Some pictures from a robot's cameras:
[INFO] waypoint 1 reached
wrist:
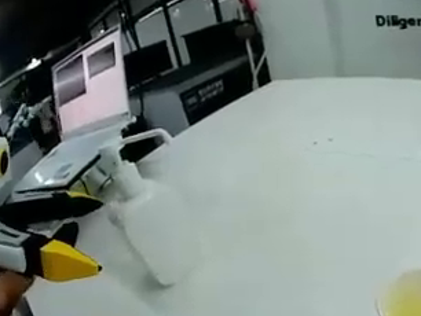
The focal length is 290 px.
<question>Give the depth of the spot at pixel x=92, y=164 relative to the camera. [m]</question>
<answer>0.59 metres, roughly.</answer>
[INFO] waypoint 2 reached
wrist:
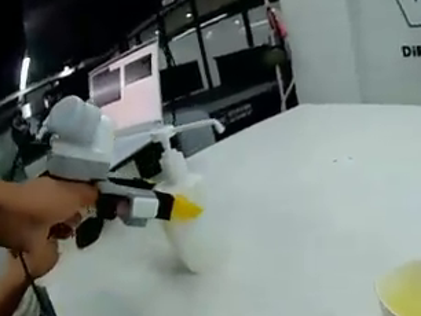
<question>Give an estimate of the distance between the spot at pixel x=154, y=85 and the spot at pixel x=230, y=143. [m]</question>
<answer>approx 0.34 metres</answer>
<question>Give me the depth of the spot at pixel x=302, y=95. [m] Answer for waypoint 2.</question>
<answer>It's roughly 2.85 metres from the lens.</answer>
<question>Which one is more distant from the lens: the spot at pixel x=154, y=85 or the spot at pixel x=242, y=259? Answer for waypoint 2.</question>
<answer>The spot at pixel x=154, y=85 is farther.</answer>
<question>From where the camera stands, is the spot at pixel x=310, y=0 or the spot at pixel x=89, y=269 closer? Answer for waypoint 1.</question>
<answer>Closer: the spot at pixel x=89, y=269</answer>
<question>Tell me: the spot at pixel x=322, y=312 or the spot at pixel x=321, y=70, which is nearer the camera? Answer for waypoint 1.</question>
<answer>The spot at pixel x=322, y=312.</answer>
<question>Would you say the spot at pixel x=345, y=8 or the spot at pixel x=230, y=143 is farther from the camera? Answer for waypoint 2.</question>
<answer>The spot at pixel x=345, y=8.</answer>
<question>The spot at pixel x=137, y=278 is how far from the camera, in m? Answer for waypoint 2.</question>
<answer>About 0.41 metres.</answer>
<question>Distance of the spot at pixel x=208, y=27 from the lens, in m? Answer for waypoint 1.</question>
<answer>Approximately 3.25 metres.</answer>
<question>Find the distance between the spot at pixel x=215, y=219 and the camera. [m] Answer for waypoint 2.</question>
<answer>It's roughly 0.51 metres from the lens.</answer>
